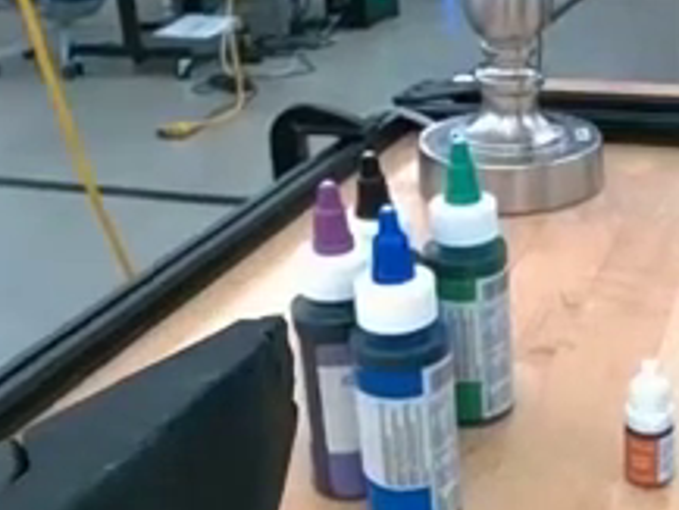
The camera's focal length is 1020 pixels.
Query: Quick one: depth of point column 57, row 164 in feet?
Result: 11.0 ft.
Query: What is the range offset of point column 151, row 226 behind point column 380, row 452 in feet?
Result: 7.9 ft.
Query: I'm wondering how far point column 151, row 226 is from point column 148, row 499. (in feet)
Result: 8.9 ft.
